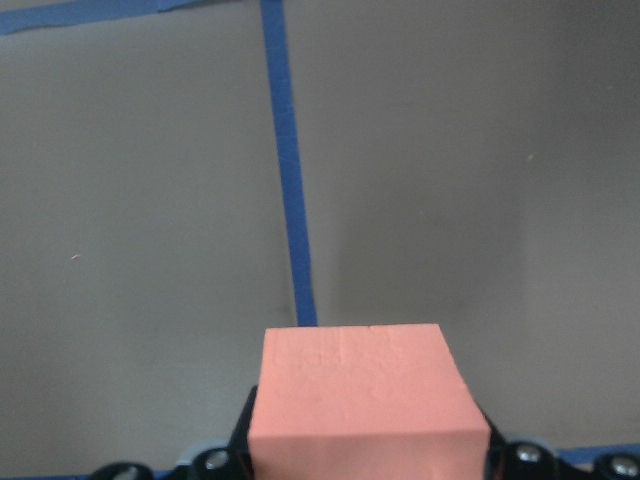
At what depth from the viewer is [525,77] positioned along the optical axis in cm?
20.2

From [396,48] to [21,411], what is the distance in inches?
10.53

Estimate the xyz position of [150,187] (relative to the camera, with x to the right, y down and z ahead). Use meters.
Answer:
(-0.081, -0.026, 0.221)

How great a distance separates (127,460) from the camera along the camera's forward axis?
0.253 m

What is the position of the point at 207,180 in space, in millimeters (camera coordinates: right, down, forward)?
(-54, -29, 219)

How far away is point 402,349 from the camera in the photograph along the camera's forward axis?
0.496 feet

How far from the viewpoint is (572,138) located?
20.6 cm

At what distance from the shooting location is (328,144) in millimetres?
212

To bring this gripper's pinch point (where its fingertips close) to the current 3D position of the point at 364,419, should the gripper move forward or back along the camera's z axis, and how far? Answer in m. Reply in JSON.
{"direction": "back", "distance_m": 0.041}

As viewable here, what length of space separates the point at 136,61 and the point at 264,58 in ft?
0.191

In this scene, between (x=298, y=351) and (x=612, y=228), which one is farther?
(x=612, y=228)

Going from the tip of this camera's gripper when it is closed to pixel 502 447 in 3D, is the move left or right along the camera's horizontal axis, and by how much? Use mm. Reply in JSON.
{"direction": "right", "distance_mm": 31}

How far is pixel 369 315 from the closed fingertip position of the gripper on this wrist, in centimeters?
7.2

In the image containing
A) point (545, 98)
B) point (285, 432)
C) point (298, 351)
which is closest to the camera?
point (285, 432)

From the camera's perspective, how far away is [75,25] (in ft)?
0.680

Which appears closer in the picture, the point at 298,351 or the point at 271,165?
the point at 298,351

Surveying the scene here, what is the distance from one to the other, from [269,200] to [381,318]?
0.260 ft

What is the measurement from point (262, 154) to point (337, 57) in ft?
0.178

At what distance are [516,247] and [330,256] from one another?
87 millimetres

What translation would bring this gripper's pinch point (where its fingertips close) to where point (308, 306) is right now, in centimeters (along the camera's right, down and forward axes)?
(-1.9, -2.6, 6.8)

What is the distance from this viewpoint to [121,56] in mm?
209

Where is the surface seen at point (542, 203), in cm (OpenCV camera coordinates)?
(10.1, -1.7, 21.2)

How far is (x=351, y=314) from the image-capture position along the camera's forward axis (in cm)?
22.8

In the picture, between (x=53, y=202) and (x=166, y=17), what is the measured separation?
103 millimetres

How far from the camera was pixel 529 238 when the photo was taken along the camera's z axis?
0.216 m

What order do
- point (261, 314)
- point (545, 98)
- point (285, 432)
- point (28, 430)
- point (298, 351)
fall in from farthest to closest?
point (28, 430) > point (261, 314) > point (545, 98) > point (298, 351) > point (285, 432)

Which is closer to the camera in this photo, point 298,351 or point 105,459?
point 298,351
